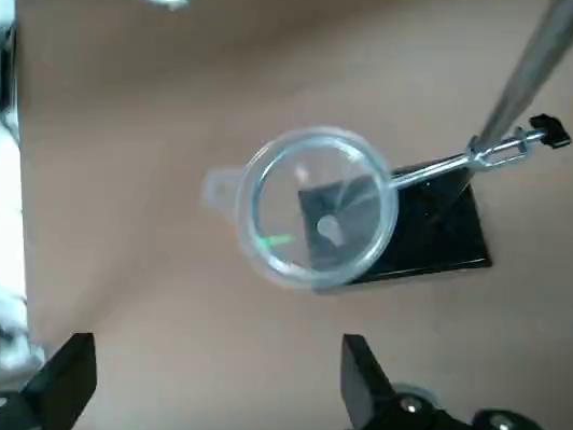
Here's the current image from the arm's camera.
how far left right up down to get on the metal rod at column 561, row 26 -> The offset is 8.9 cm to the right and 10.2 cm up.
